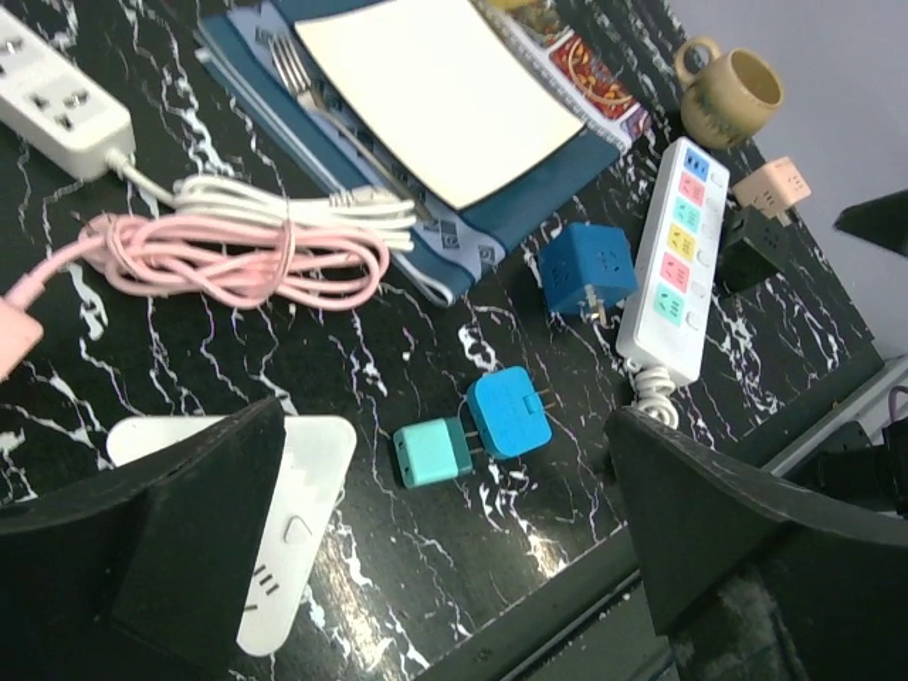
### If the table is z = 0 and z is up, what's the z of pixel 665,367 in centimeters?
2.7 cm

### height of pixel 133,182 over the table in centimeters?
0.0 cm

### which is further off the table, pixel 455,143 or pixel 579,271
pixel 579,271

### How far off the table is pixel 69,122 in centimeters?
3.0 cm

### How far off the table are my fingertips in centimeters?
24.3 cm

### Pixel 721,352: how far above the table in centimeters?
0.0 cm

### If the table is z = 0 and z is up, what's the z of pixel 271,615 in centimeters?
3.4 cm

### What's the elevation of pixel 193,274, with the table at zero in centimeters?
3.4 cm

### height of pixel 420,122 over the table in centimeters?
1.8 cm

